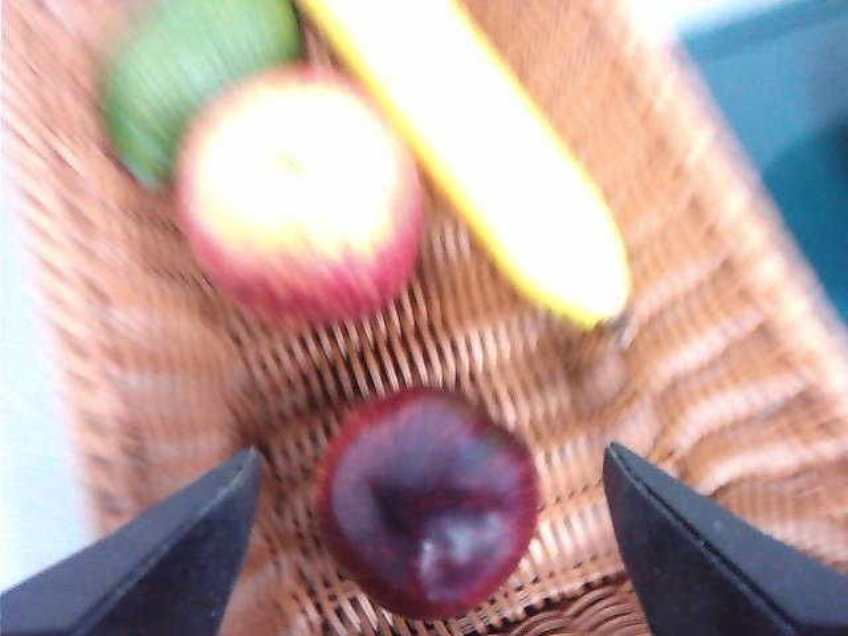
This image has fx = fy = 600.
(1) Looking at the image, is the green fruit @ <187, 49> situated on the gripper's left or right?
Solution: Left.
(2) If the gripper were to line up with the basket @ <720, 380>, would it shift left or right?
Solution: Right.
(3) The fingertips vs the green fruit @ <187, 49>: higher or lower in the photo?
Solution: Lower.
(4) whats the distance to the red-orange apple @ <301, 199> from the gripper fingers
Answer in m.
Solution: Around 0.080 m.
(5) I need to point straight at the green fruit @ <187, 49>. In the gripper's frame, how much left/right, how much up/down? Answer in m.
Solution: 0.079 m to the left, 0.084 m up.
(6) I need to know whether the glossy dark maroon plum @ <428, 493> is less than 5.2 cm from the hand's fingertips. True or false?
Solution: True.
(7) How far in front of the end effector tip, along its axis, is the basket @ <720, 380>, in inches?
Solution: Around 2.4 in.
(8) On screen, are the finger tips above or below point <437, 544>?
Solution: Above.
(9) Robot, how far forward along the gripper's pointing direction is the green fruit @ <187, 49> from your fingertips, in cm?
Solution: Around 10.3 cm.
